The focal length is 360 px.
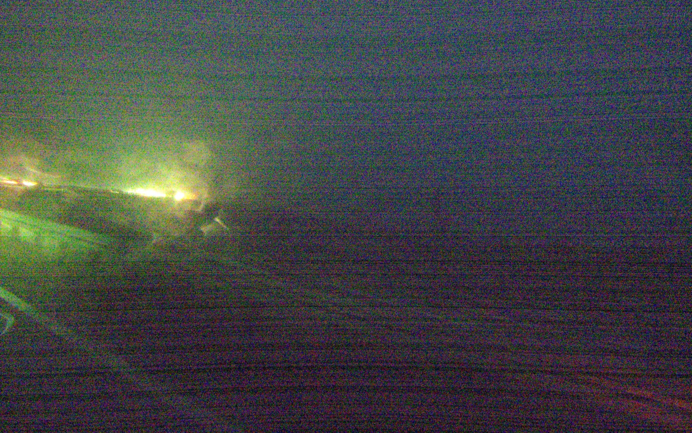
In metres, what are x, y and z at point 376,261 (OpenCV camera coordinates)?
(1.82, 2.15, 22.63)

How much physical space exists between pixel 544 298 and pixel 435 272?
6.13 meters

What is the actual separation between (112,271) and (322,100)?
622 centimetres

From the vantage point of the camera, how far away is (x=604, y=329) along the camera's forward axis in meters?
12.5

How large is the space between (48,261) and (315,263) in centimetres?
995

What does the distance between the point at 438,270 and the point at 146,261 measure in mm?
21505

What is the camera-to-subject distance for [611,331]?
12299 millimetres

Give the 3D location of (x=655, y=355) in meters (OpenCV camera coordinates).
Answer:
(7.47, 3.03, 8.63)

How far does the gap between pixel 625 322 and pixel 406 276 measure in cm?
923

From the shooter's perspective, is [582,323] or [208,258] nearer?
[208,258]

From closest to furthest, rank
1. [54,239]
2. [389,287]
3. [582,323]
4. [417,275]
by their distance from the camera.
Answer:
[54,239] < [389,287] < [582,323] < [417,275]

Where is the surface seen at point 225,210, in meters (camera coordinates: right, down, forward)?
(-1.63, -0.20, 4.74)

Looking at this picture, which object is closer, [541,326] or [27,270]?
[27,270]

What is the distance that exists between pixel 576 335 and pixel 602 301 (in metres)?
14.3

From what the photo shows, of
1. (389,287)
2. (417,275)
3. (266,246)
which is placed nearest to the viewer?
(389,287)

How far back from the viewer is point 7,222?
8.62 m

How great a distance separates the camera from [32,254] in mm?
6644

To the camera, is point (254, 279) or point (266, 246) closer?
point (254, 279)

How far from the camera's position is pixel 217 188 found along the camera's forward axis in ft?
15.6

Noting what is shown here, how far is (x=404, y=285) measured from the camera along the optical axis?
45.0 ft

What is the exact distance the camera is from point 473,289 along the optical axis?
1671 cm

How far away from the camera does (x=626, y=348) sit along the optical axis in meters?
8.94

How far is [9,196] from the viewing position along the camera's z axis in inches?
717
